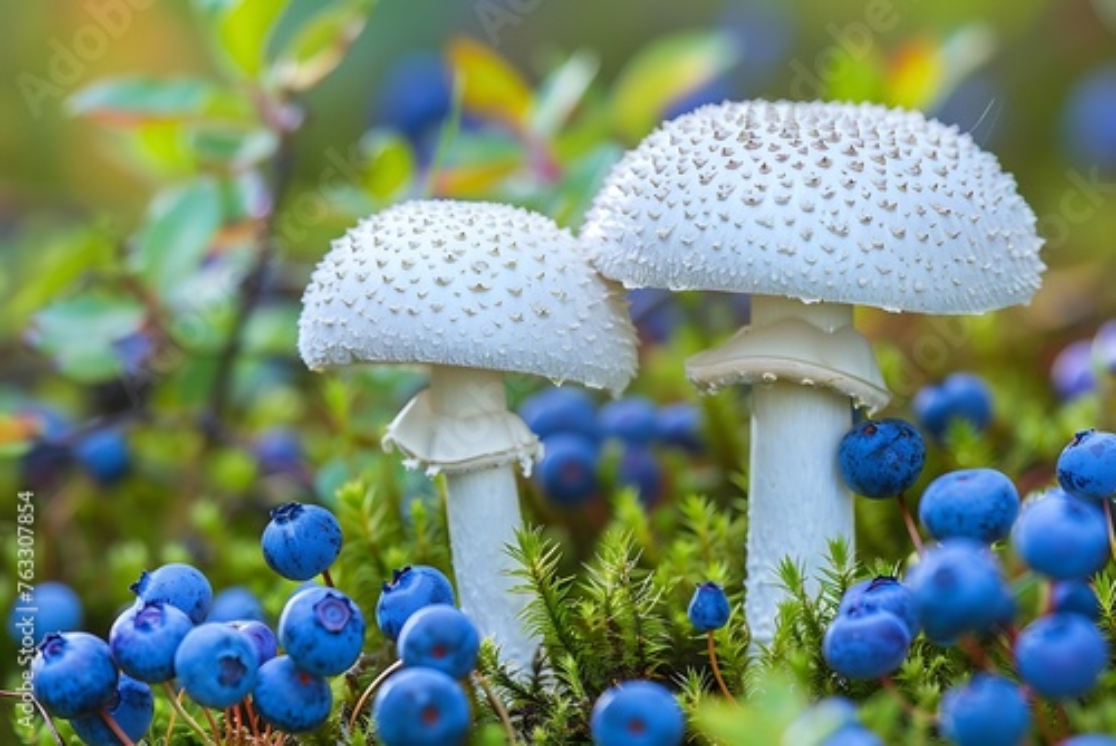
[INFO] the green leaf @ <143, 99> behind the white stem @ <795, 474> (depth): 0.052 metres
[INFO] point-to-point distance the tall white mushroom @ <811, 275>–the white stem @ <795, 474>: 0.035 metres
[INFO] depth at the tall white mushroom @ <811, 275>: 0.214 metres
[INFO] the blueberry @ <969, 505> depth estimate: 0.198 metres
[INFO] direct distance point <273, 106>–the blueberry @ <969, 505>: 0.145 metres
